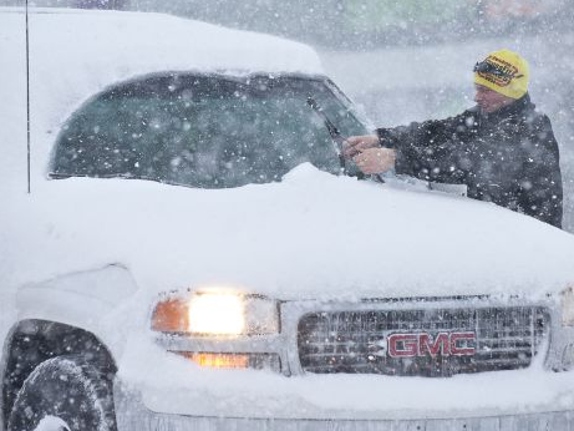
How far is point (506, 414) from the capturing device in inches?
347

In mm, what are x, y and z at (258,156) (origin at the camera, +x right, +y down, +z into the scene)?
(-112, -232, 11759)

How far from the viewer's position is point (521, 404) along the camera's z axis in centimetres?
888

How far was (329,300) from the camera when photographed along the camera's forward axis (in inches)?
343

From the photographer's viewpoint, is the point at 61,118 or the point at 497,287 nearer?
the point at 497,287

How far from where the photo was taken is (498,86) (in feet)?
40.1

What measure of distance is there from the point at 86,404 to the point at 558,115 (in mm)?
45904

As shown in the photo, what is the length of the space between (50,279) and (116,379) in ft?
3.22

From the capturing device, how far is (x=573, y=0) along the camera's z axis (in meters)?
52.0

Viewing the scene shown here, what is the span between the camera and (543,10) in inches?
2087

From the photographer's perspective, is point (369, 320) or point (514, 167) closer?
point (369, 320)

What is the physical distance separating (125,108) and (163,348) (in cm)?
278

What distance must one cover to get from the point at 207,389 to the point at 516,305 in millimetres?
1151

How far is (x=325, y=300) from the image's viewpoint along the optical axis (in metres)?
8.70

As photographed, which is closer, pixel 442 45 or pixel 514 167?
pixel 514 167

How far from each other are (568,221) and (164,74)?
41.8 meters

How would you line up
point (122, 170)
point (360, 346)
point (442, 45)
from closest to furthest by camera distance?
point (360, 346)
point (122, 170)
point (442, 45)

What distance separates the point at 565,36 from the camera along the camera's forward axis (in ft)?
174

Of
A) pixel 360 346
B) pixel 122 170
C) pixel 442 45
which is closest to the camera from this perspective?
pixel 360 346

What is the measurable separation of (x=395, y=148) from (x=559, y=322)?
2.84 metres

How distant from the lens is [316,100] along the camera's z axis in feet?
41.9

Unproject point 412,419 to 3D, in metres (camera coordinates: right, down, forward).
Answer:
(0.36, 0.59, 8.61)

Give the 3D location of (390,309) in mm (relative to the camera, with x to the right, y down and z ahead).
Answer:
(304, 277, 8820)
